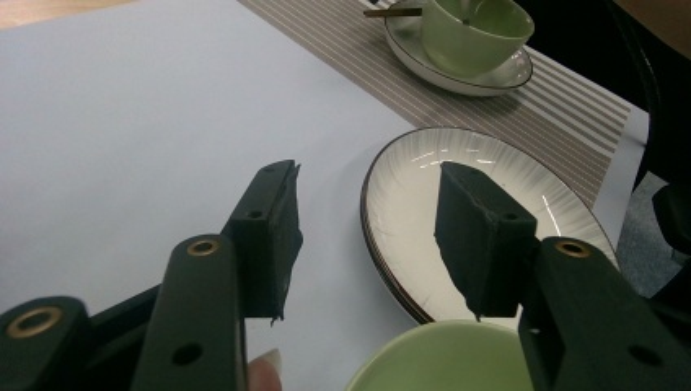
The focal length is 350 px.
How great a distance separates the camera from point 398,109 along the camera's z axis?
1.148 ft

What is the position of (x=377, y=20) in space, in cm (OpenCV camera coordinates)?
(4.4, -22.5, 45.3)

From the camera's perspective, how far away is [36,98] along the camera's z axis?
26.0cm

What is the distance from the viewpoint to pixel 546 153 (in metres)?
0.361

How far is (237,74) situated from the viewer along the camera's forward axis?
1.077 ft

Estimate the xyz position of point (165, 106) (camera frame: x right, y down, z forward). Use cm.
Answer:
(-14.4, -7.1, 28.4)

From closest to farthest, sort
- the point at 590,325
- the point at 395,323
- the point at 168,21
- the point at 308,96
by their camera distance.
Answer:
the point at 590,325
the point at 395,323
the point at 308,96
the point at 168,21

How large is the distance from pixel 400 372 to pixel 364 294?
90 millimetres

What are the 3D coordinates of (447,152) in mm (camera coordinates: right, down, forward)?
(85, -34, 287)

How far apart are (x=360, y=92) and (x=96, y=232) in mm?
253

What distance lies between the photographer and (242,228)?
7.8 cm

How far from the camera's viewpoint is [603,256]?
0.069 metres

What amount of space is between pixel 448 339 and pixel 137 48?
1.144 ft

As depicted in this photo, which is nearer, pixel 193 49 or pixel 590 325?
pixel 590 325

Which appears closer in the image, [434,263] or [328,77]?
[434,263]

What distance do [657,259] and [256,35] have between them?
5.107ft

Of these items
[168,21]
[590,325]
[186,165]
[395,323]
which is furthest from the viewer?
[168,21]

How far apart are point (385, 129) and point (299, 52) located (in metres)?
0.131

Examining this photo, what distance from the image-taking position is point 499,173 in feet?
0.960

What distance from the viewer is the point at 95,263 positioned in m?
0.200

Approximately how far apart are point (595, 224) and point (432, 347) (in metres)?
0.198

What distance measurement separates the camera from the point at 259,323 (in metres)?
0.200

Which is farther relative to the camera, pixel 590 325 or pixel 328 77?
pixel 328 77
